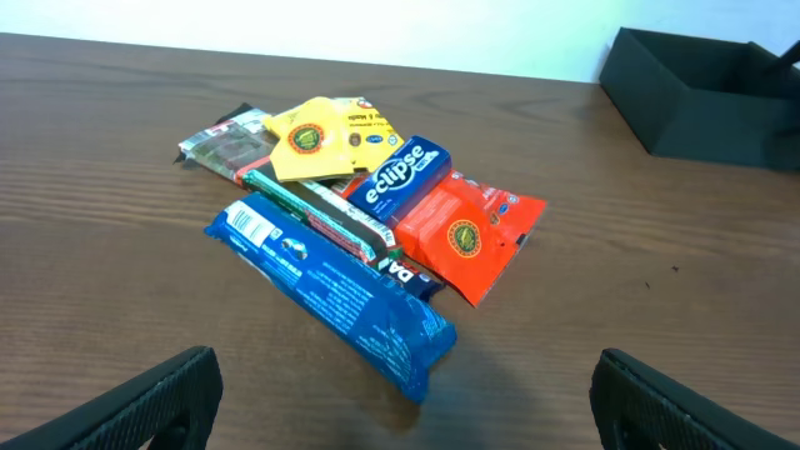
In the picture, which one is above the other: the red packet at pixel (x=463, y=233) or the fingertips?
the red packet at pixel (x=463, y=233)

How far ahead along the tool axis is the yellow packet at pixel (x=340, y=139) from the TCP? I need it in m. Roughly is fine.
0.24 metres

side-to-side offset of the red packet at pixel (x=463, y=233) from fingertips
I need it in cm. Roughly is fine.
right 4 centimetres

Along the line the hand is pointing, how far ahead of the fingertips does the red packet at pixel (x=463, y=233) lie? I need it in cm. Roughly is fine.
19 centimetres

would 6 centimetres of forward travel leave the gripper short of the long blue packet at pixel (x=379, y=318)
yep

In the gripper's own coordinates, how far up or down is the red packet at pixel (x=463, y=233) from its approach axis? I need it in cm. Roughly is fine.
down 6 centimetres

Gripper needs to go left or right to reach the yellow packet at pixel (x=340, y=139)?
left

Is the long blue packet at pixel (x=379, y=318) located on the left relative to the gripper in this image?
yep

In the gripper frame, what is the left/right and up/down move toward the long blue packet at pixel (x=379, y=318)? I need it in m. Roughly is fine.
left 0.01 metres; down 0.07 metres

